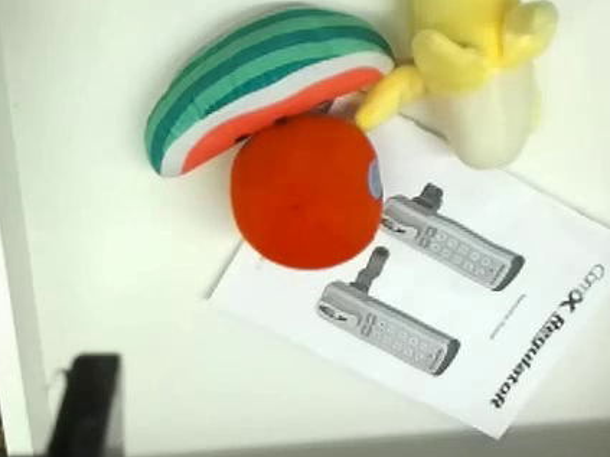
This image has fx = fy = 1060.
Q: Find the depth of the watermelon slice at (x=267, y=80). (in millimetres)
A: That's 515 millimetres.
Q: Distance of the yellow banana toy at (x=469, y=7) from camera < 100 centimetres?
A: Yes.
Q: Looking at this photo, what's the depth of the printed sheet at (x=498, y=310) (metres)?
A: 0.65 metres.
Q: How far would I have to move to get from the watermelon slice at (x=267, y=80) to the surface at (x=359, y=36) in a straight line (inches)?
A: About 2 inches apart.
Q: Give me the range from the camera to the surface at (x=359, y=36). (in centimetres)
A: The camera is 53 centimetres from the surface at (x=359, y=36).
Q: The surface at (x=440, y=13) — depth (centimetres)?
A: I'd estimate 52 centimetres.
